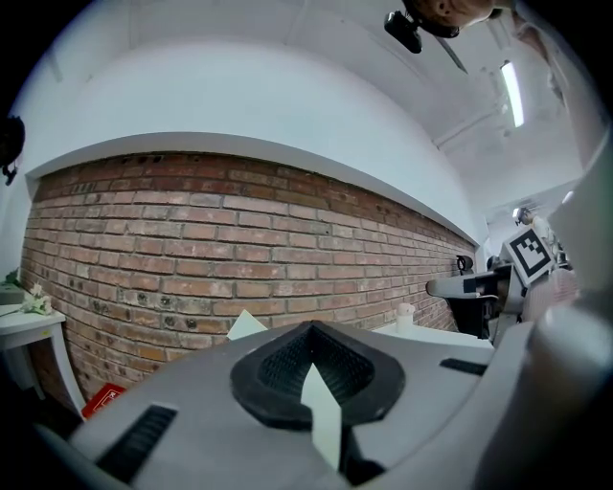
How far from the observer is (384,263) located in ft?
2.254

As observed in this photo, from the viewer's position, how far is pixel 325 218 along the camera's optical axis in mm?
593

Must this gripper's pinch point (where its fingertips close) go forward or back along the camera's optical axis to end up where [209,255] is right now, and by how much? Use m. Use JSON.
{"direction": "forward", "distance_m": 0.293}

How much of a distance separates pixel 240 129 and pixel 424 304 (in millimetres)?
1343

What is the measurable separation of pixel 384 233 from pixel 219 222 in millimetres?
765

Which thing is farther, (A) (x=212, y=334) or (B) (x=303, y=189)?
(B) (x=303, y=189)

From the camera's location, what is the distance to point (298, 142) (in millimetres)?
432

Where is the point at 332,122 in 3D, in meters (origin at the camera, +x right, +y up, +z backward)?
(0.107, 0.558, -0.522)

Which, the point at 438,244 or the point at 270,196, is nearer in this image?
the point at 270,196

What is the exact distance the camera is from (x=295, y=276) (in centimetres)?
50.1

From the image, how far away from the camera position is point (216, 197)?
439 mm

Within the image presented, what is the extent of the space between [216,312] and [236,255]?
192 mm

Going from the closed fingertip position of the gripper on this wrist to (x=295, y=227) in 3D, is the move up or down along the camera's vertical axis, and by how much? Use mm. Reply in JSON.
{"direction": "up", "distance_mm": 127}

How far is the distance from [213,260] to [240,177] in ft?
1.043

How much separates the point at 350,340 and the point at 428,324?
4.011 feet

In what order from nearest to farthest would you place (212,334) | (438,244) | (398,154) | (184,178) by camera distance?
(212,334)
(184,178)
(398,154)
(438,244)

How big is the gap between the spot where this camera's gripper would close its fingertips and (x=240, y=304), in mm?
397

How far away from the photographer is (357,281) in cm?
59.9

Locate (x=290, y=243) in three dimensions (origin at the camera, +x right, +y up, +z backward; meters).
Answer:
(-0.065, 0.012, -0.516)

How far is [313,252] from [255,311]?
29.2 centimetres

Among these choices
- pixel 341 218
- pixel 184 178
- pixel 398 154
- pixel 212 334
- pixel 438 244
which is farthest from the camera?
pixel 438 244

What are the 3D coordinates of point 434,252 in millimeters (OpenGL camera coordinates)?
(1022, -44, -962)

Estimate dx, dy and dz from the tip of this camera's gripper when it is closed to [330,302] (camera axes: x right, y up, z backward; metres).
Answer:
(0.077, -0.163, -0.423)

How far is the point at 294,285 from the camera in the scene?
49.2 cm

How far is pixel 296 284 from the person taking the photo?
19.49 inches

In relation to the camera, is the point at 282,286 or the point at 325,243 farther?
the point at 325,243

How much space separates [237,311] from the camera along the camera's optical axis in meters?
0.404
